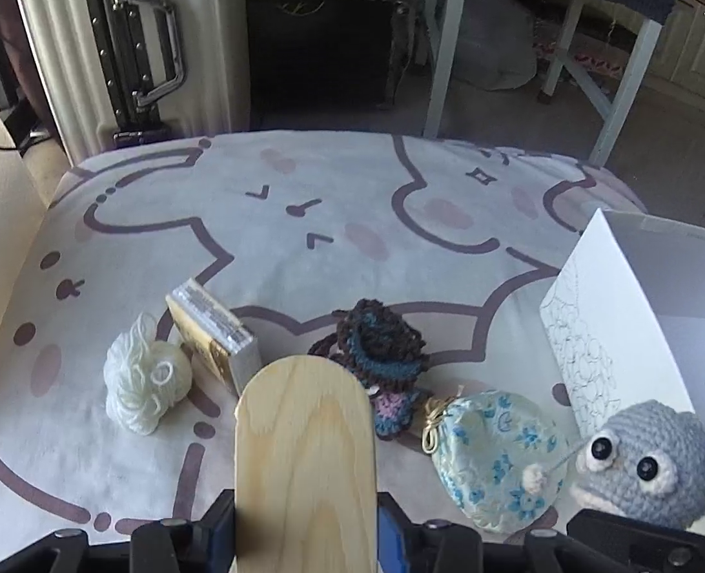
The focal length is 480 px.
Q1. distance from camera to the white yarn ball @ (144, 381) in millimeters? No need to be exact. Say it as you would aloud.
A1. two hundred seventy-two millimetres

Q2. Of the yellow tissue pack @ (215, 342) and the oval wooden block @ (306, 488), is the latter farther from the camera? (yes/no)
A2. no

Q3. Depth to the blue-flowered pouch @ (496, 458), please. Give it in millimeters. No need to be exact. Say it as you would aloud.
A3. two hundred seventy-three millimetres

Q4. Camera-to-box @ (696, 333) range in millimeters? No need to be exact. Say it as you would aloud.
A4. four hundred fourteen millimetres

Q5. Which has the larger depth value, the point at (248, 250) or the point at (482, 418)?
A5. the point at (248, 250)

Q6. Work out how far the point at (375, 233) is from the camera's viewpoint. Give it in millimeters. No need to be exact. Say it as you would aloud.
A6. four hundred thirty-eight millimetres

